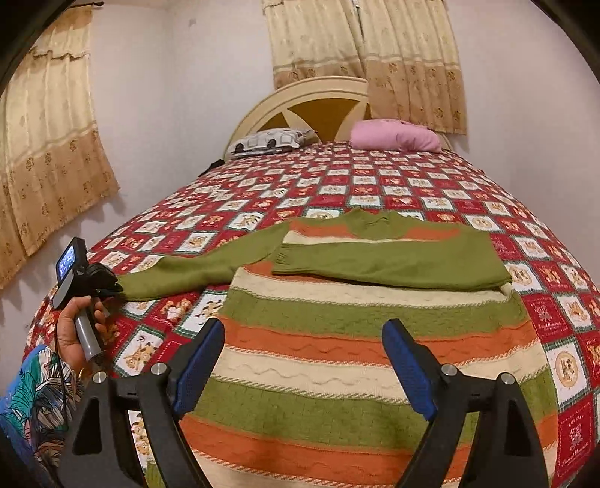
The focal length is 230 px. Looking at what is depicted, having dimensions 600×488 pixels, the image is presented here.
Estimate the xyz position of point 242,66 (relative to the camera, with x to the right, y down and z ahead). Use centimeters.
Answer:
(-50.4, -159.5, 138.8)

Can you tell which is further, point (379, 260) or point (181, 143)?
point (181, 143)

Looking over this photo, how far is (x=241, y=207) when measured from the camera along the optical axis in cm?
61.0

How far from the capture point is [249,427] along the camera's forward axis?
156mm

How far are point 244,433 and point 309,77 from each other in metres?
1.942

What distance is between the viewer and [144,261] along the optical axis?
1.500ft

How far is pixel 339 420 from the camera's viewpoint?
0.506 ft

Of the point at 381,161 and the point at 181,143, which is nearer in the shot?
the point at 381,161

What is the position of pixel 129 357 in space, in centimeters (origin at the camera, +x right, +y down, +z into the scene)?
(-24.1, 13.8, 23.3)

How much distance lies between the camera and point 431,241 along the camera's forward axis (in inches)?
13.84

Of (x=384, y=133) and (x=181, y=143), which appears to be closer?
(x=384, y=133)

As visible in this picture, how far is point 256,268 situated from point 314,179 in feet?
1.645

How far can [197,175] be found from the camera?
1999 millimetres

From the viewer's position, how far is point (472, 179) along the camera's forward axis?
0.649 m

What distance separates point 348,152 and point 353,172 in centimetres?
45.5

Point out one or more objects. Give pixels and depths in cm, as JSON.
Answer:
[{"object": "patterned pillow", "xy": [274, 139], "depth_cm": 137.8}, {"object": "pink pillow", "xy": [398, 135], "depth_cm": 106.0}, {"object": "striped sweater", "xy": [360, 338], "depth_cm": 22.3}]

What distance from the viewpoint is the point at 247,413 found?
0.549 feet

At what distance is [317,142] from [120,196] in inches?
62.13
